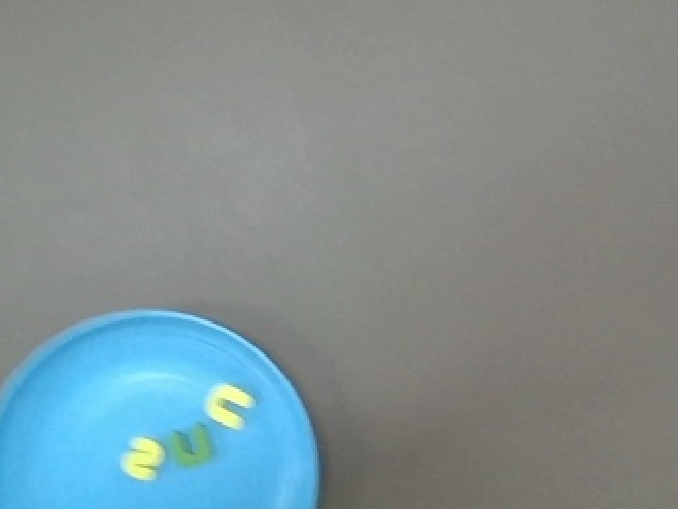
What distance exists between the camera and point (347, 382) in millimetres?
505

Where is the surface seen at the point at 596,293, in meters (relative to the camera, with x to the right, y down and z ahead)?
(0.169, 0.026, 0.519)

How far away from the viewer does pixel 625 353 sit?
519 millimetres

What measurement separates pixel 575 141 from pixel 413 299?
0.150 metres

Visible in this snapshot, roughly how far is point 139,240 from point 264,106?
11.5 centimetres

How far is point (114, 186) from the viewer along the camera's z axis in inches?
19.62

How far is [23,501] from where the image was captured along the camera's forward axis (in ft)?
1.569

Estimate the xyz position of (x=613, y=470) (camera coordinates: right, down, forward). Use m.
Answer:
(0.179, 0.142, 0.516)

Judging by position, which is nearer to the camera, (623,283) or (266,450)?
(266,450)

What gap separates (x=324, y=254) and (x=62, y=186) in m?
0.167

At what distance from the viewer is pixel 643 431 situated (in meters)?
0.518

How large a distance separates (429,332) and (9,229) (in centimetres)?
26.9

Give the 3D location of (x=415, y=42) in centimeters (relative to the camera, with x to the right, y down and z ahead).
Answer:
(4.9, -13.7, 51.6)

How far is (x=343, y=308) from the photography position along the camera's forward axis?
50.7 cm

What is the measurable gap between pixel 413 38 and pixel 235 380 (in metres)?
0.245

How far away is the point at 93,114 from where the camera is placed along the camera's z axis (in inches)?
19.63

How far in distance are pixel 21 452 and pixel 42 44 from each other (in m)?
0.250

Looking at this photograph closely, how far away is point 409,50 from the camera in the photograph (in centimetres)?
51.5

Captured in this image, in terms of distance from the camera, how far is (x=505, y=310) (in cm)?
51.4
